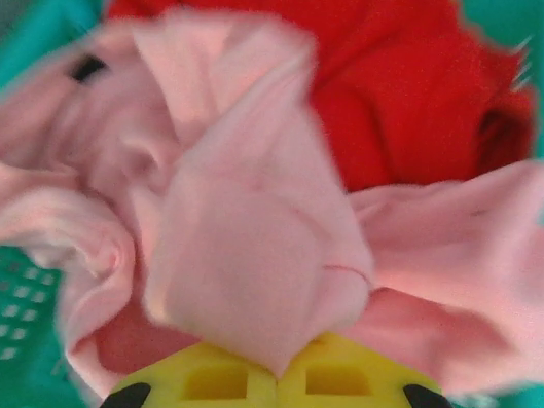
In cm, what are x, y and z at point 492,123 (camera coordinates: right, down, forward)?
(10.2, -3.7, 18.6)

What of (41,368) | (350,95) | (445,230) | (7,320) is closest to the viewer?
(445,230)

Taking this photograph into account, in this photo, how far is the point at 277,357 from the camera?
71mm

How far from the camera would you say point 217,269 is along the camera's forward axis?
84 mm

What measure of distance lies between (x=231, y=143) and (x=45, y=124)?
0.14m

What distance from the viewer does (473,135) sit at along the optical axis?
7.04 inches

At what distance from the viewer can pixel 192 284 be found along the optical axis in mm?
85

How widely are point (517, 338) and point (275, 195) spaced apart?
85 mm

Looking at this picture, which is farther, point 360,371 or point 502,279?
point 502,279

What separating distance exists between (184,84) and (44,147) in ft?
0.32

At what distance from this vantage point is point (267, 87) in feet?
0.39

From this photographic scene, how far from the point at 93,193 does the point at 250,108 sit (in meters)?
0.10

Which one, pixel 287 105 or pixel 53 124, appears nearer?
pixel 287 105

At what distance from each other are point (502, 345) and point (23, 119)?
0.21 meters

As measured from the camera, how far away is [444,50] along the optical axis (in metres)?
0.19

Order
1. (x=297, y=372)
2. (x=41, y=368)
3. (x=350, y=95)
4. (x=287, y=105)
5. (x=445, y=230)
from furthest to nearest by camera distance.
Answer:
(x=41, y=368) > (x=350, y=95) > (x=445, y=230) > (x=287, y=105) > (x=297, y=372)

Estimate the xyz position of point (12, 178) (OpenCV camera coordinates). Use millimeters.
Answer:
(-106, -11, 163)

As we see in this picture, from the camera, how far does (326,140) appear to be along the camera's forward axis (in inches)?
7.06

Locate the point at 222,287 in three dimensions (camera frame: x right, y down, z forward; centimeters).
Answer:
(-1.0, 1.7, 8.2)

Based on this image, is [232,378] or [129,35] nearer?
[232,378]

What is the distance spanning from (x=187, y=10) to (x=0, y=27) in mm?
107

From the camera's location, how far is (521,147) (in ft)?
0.59

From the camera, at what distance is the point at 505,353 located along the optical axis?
0.12 metres
